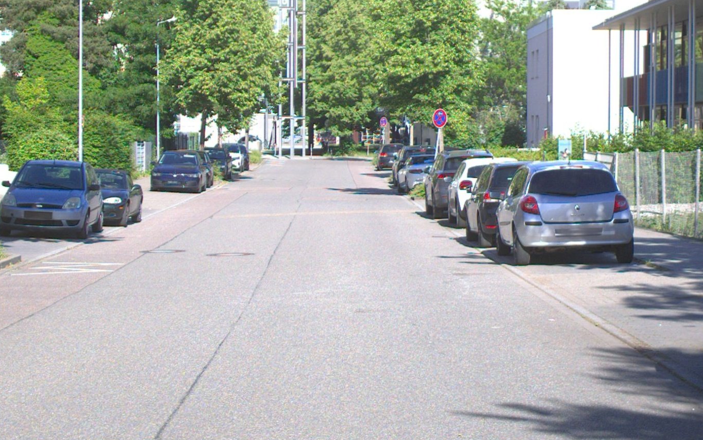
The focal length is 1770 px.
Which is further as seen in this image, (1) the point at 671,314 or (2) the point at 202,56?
(2) the point at 202,56

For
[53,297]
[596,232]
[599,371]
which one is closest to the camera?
[599,371]

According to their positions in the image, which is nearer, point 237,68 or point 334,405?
point 334,405

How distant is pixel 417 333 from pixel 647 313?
2.82 meters

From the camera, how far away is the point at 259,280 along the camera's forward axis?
74.5 ft

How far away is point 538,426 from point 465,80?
46.9 meters

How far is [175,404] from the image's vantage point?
11.3m

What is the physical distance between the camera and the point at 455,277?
23.4 meters

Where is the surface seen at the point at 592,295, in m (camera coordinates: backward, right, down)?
(-19.96, 2.73, 0.85)

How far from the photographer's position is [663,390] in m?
12.1

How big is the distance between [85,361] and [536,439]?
4.99m

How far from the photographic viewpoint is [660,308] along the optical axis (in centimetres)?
1821

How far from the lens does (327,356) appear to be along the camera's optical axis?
14.3 metres

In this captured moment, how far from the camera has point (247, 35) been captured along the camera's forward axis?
72272 millimetres

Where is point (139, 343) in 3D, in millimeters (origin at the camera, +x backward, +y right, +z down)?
(-15248, -1822, 1058)

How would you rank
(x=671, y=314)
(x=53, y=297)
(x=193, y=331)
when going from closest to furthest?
(x=193, y=331) → (x=671, y=314) → (x=53, y=297)

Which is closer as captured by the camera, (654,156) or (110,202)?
(110,202)

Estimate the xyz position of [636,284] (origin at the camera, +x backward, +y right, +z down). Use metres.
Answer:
(-21.11, 3.41, 0.77)

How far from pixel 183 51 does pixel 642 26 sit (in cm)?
2024

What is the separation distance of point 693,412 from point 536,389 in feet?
4.54

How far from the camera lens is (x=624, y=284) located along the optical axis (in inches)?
834

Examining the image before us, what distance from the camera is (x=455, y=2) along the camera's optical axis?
56734mm

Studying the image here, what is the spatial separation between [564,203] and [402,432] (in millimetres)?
15010
